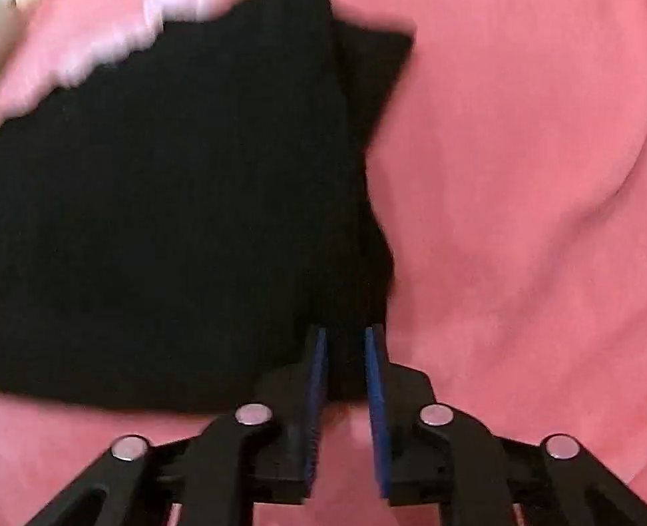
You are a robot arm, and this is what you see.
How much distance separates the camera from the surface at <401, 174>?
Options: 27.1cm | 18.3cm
18.3cm
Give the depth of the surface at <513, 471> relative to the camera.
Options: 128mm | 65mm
65mm
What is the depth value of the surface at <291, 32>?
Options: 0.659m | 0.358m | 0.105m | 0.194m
0.194m
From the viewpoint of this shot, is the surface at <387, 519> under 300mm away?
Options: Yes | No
Yes
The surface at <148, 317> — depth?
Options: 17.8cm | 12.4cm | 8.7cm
17.8cm
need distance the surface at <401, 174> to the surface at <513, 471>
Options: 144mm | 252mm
144mm
